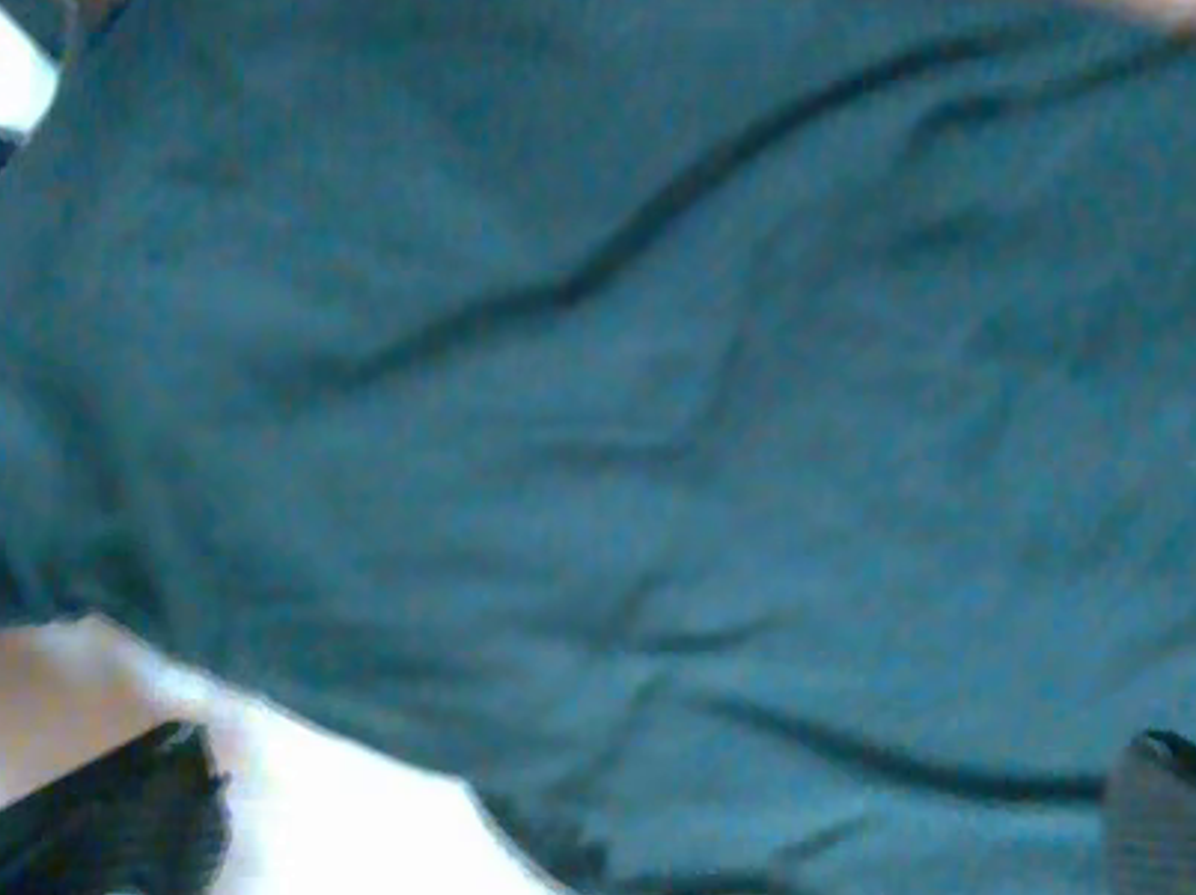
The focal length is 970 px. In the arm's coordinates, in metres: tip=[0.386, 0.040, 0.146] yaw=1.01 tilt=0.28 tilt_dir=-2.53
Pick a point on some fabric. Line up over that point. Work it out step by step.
Fabric: at (780, 391)
Where the gripper would land: (829, 373)
Gap right in the picture ~ -0.012 m
Gap up in the picture ~ -0.005 m
Picture right, in the arm's axes = (cos(yaw), sin(yaw)) = (cos(1.01), sin(1.01)) = (0.532, 0.847)
Picture up, in the arm's axes = (-sin(yaw), cos(yaw)) = (-0.847, 0.532)
Move = gap right * picture right + gap up * picture up = -0.012 * (0.532, 0.847) + (-0.005) * (-0.847, 0.532) = (-0.002, -0.013) m
New position = tip + move = (0.386, 0.040) + (-0.002, -0.013) = (0.384, 0.027) m
Length of the move = sqrt((-0.002)**2 + (-0.013)**2) = 0.013 m
Lined up before moving (within 0.02 m)? 0.013 < 0.02, so yes
